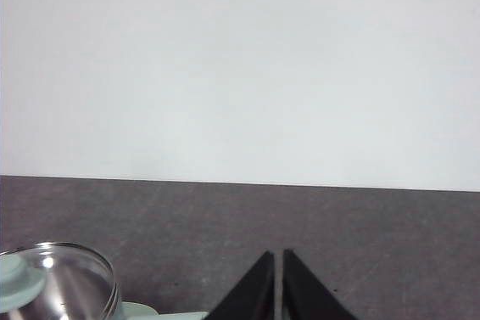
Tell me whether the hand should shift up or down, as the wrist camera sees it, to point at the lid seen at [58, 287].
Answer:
down
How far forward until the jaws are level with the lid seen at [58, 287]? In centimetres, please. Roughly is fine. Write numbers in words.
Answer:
twenty-one centimetres
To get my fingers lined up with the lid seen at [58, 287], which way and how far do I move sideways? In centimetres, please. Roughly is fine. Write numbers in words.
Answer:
twenty-one centimetres left
